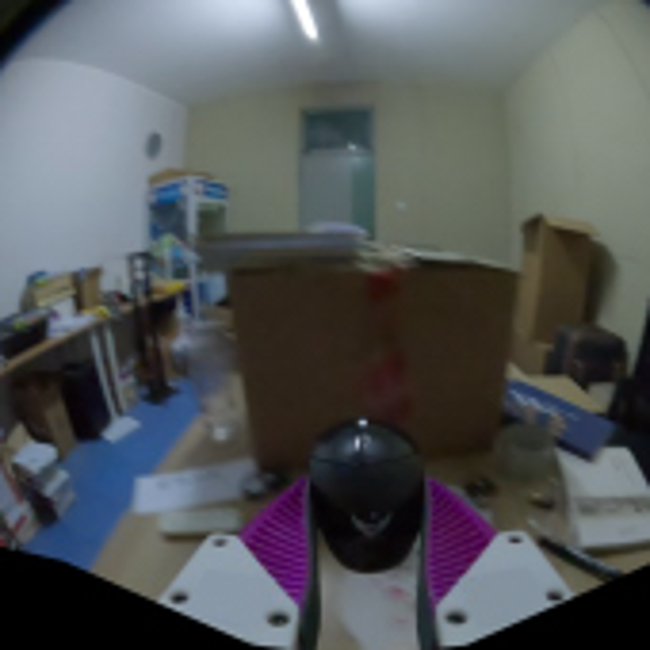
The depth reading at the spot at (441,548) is 0.09 m.
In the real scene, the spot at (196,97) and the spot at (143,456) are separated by 4.31 m, point to point.
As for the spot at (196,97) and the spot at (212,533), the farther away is the spot at (196,97).
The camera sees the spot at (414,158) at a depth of 3.45 m.
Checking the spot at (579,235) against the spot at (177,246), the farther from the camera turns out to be the spot at (177,246).
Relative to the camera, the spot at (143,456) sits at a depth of 1.62 m.
